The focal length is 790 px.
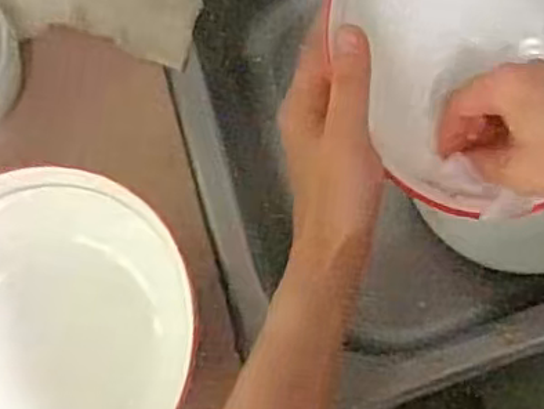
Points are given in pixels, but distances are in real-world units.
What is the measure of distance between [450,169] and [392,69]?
0.209ft

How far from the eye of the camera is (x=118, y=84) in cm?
57.5

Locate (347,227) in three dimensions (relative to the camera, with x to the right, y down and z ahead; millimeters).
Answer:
(37, 11, 385)

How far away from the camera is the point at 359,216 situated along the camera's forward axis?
0.387 m

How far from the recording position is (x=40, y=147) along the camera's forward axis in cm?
58.2

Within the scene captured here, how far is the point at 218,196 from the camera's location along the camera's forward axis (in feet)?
1.795

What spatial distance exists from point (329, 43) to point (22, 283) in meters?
0.214

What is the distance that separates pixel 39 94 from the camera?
23.05 inches

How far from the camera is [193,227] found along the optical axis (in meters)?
0.538

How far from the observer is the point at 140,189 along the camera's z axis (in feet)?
1.819

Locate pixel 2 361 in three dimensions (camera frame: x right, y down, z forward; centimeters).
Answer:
(-13.8, 8.2, 46.1)

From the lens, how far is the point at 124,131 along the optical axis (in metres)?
0.570

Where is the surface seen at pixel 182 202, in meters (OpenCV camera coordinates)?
(-0.056, -0.002, 0.548)

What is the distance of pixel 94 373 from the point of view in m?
0.466
